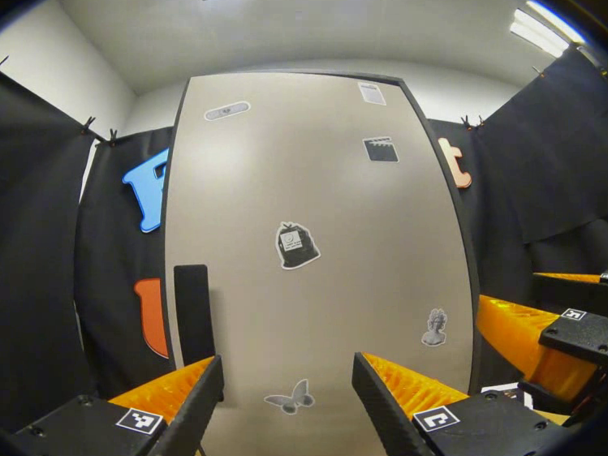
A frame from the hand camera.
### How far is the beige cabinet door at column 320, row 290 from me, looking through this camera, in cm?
Its depth is about 23.5 centimetres.

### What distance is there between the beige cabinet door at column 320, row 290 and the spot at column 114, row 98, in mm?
That's roughly 1963 millimetres.

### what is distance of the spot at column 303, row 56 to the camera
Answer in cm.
About 154.2 centimetres.

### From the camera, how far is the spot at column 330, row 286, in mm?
Maybe 238 millimetres.

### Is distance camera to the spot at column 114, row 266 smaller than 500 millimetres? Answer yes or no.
No.

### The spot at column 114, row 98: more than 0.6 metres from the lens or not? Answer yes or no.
Yes.

